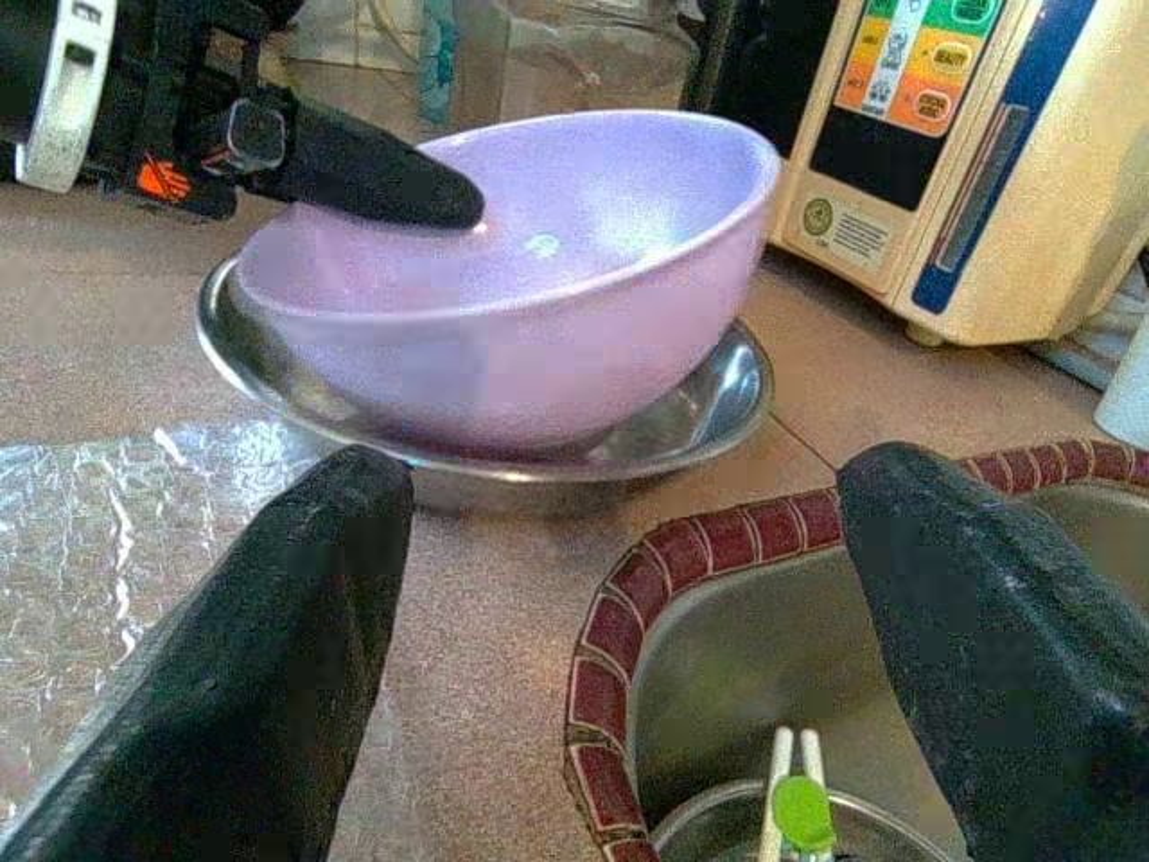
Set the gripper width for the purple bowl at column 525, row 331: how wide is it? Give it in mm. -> 117 mm
